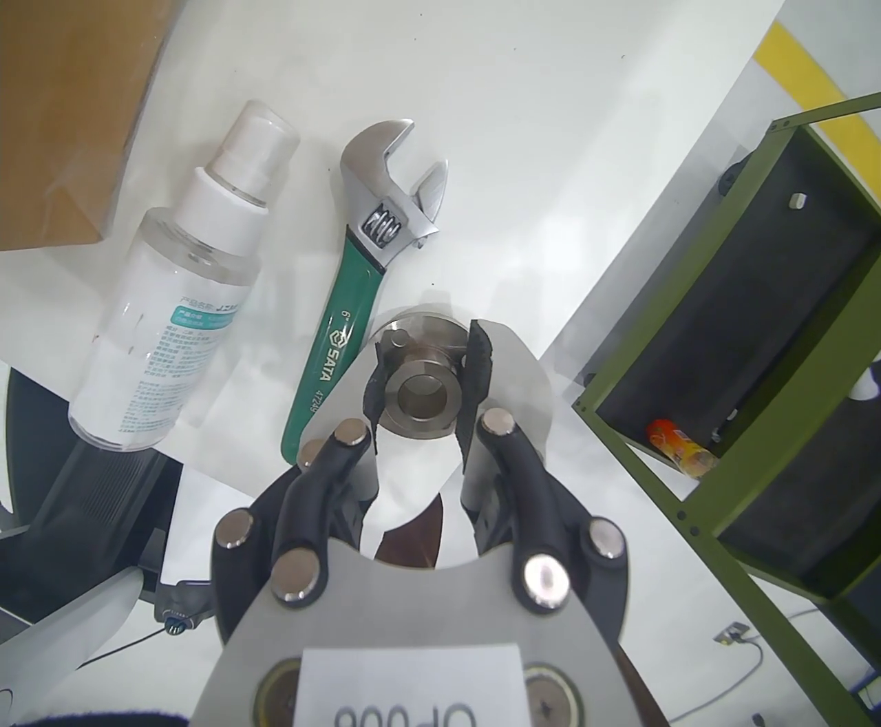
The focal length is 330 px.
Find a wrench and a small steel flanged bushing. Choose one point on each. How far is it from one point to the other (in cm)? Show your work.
Wrench: pixel (387, 220), depth ≈ 12.4 cm
Small steel flanged bushing: pixel (423, 347), depth ≈ 12.3 cm
Offset in the image plane ≈ 5.0 cm
Depth offset = 12.4 − 12.3 = 0.1 cm
Total distance = √(offset in the image plane² + depth offset²) = √(5.0² + 0.1²) = 5.0 cm
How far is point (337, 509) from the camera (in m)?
0.07
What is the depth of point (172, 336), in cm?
11.3
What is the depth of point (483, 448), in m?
0.08
